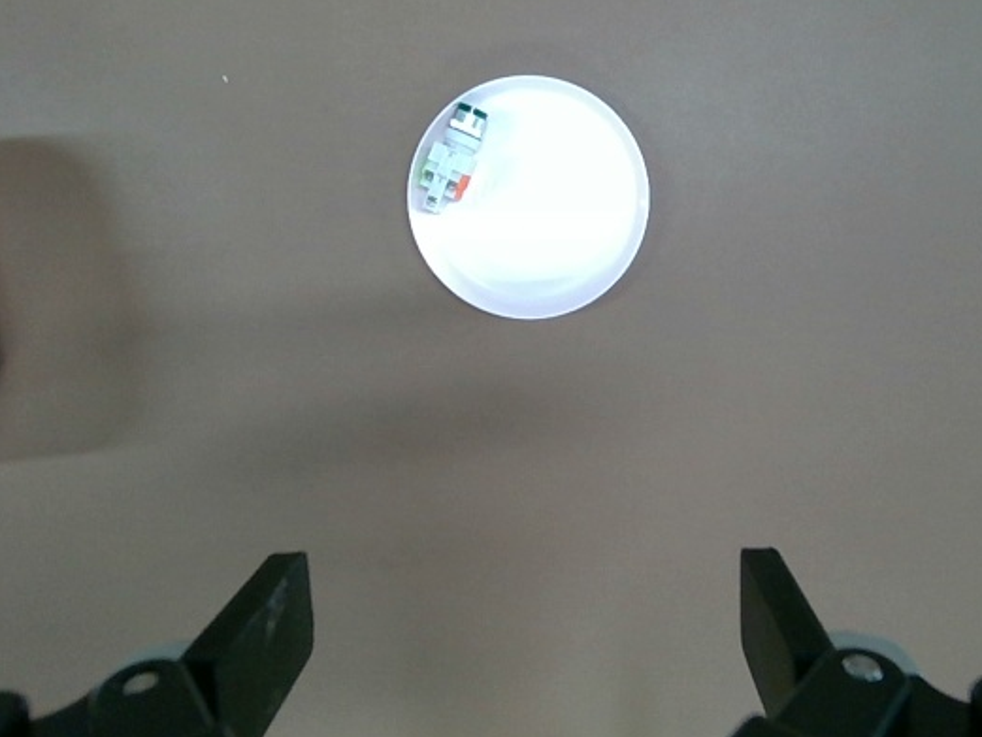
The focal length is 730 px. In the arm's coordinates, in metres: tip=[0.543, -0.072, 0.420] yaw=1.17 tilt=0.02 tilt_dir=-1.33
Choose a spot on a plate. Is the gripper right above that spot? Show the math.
Plate: pixel (541, 234)
Where the gripper would land: (565, 307)
Offset right in the picture ≈ -0.018 m
Offset up in the picture ≈ 0.056 m
Picture right, in the arm's axes = (cos(yaw), sin(yaw)) = (cos(1.17), sin(1.17)) = (0.390, 0.921)
Picture up, in the arm's axes = (-sin(yaw), cos(yaw)) = (-0.921, 0.390)
Move = offset right × picture right + offset up × picture up = -0.018 × (0.390, 0.921) + 0.056 × (-0.921, 0.390) = (-0.059, 0.005) m
Target = tip + move = (0.543, -0.072) + (-0.059, 0.005) = (0.484, -0.067) m
Distance to move = √((-0.059)² + 0.005²) = 0.059 m
Lined up (within 0.02 m)? 0.059 ≥ 0.02, so no
